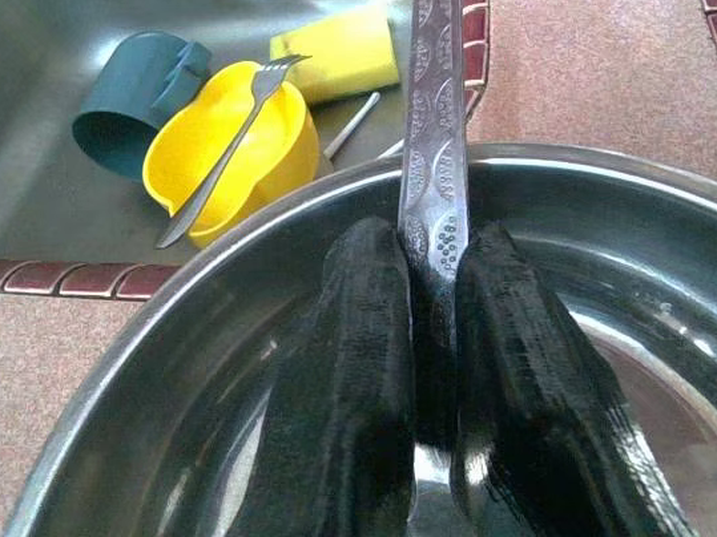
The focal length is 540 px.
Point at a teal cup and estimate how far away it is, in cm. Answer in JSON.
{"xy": [129, 100], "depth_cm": 35.0}
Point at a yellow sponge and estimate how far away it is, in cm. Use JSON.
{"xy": [338, 48], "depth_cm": 39.9}
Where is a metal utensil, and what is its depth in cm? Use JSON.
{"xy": [434, 100], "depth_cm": 10.8}
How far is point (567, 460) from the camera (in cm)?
5.5
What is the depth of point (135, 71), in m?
0.36
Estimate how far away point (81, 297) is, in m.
0.15
